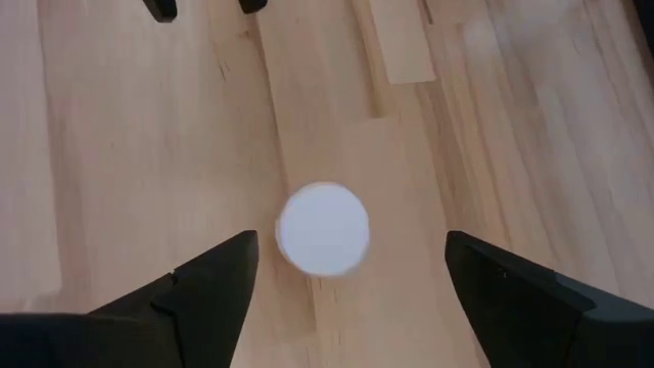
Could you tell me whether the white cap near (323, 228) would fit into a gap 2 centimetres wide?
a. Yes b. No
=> b.
